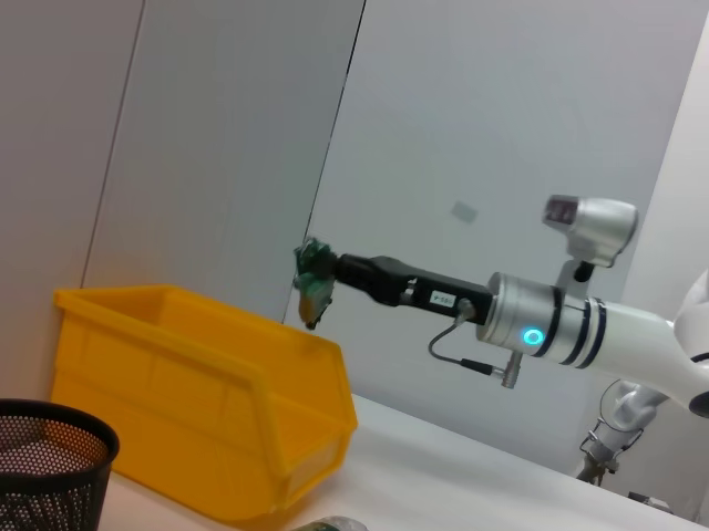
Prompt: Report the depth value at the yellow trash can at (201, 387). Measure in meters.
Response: 0.47

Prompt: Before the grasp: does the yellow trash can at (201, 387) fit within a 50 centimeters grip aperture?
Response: yes

